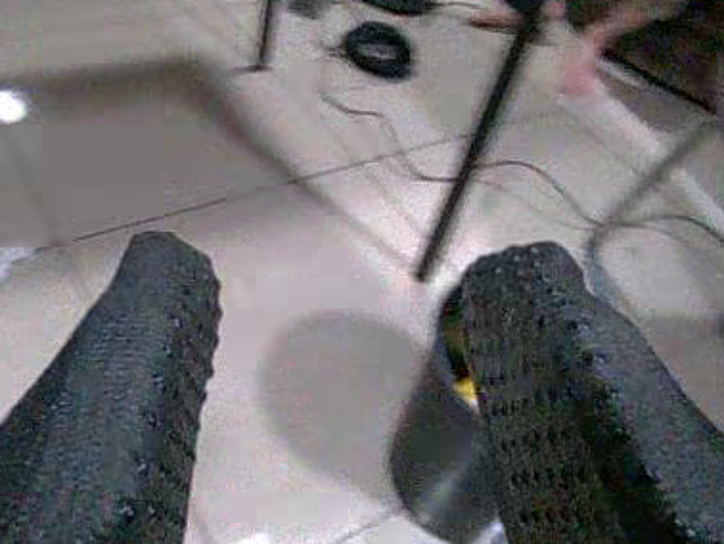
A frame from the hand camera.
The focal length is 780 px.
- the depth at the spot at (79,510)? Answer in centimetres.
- around 5.8 cm
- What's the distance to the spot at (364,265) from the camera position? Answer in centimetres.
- around 121.7 cm
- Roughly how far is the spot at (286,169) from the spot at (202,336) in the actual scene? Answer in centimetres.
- around 125.3 cm
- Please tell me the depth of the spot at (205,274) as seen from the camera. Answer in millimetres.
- around 98 mm
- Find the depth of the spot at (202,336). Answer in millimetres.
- around 92 mm
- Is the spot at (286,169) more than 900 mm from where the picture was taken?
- yes
